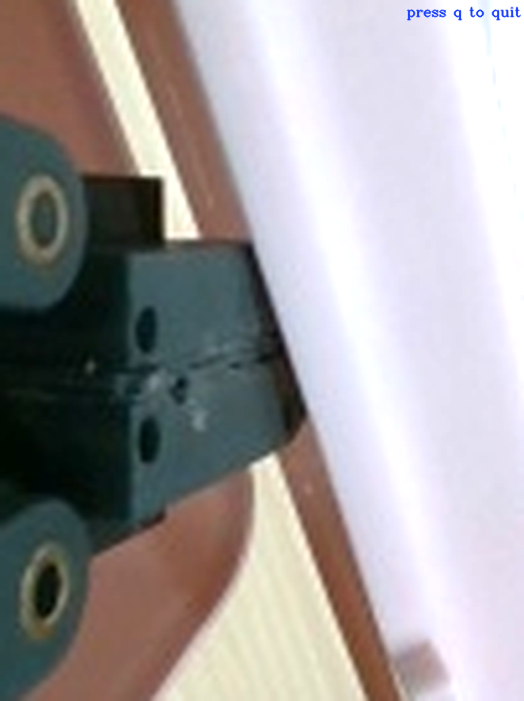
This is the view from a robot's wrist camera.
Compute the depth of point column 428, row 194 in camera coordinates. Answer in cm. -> 9.4
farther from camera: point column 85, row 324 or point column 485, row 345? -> point column 485, row 345
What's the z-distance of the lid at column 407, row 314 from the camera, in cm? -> 9.9
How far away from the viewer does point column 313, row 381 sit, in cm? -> 10.2
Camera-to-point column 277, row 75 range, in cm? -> 8.7
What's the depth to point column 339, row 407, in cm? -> 10.4
